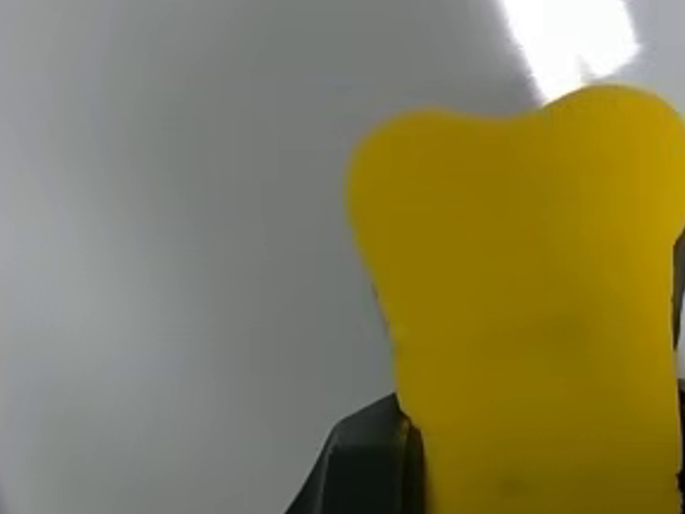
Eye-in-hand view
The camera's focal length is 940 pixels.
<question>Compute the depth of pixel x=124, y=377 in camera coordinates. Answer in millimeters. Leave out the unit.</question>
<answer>134</answer>
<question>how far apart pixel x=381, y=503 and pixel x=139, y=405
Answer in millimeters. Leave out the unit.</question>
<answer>71</answer>
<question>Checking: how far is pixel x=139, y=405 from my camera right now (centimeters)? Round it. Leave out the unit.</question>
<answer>13</answer>
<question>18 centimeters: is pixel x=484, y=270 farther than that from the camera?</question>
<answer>no</answer>
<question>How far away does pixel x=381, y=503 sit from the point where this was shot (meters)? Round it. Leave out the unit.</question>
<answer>0.07</answer>
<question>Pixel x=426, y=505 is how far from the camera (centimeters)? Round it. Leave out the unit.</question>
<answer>8</answer>
